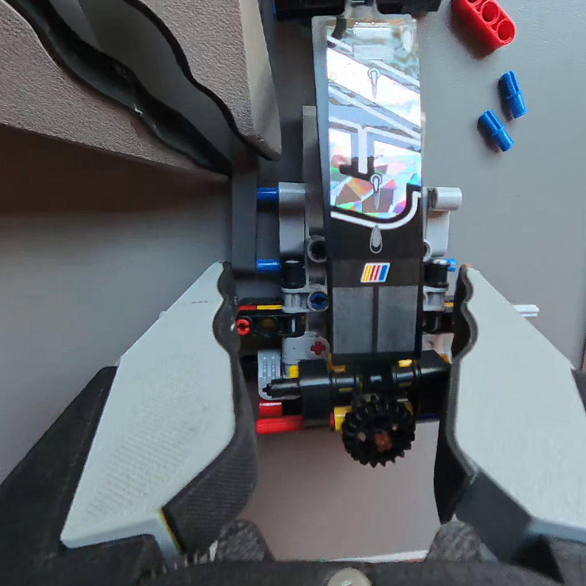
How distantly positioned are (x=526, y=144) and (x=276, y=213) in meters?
0.10

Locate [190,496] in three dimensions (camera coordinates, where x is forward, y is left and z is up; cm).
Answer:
(6.6, 1.5, -3.1)

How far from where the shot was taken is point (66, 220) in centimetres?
14.6

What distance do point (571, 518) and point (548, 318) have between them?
142 millimetres

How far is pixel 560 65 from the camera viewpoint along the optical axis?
0.15 meters

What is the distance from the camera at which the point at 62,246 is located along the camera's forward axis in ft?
0.49

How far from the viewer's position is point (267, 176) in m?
0.15

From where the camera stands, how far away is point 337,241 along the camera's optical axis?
9.8cm

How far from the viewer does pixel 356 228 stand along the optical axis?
97mm

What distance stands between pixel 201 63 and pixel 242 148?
0.04 m

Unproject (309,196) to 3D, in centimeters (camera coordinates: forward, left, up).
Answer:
(12.7, -0.6, 2.9)

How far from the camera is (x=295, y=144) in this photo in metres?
0.15

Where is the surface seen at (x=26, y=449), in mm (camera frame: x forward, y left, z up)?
(167, 96, -58)

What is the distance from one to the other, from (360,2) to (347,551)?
0.716 ft

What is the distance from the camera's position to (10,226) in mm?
146

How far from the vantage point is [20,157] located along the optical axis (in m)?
0.14
